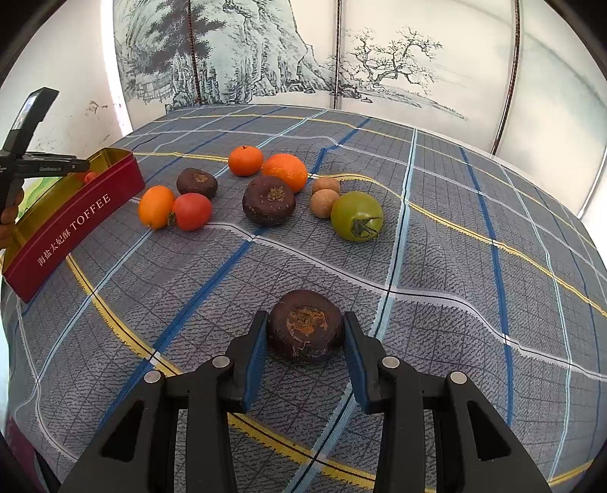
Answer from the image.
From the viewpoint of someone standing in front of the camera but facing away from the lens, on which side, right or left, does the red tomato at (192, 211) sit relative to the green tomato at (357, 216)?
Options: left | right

left

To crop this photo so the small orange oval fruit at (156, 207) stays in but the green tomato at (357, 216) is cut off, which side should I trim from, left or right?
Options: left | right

right

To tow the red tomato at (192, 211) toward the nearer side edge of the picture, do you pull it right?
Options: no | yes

no

